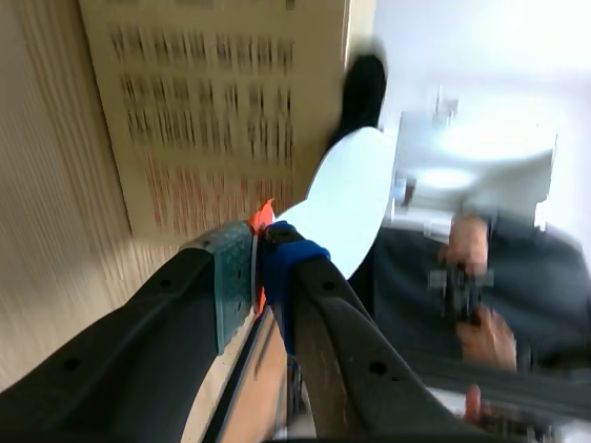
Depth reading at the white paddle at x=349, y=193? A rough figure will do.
171 millimetres.
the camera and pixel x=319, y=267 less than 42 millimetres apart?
No.
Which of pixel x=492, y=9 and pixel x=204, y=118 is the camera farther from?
Pixel x=492, y=9.
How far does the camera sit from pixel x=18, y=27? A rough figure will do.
136 millimetres.
